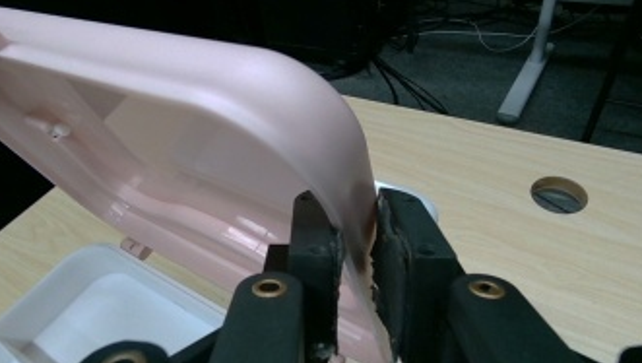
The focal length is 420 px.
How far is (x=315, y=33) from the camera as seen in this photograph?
1.684m

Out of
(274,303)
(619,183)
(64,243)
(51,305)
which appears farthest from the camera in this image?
(64,243)

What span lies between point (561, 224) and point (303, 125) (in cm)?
37.1

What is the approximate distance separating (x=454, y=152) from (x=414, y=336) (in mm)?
412

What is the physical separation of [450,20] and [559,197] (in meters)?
1.713

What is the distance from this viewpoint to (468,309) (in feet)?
0.212

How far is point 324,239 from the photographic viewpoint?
0.083 m

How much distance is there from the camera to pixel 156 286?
0.851 feet

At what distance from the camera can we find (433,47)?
1802mm

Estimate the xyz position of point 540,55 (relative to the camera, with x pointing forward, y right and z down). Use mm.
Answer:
(1528, 787, -452)

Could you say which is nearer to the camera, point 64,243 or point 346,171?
point 346,171

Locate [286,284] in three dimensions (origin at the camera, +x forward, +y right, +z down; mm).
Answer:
(70, -6, 17)

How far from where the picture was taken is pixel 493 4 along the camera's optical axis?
1.907 metres

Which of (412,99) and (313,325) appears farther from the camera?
(412,99)

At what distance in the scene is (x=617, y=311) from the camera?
0.316m

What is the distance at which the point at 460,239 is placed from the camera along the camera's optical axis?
1.258 ft

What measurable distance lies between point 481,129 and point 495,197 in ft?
0.349
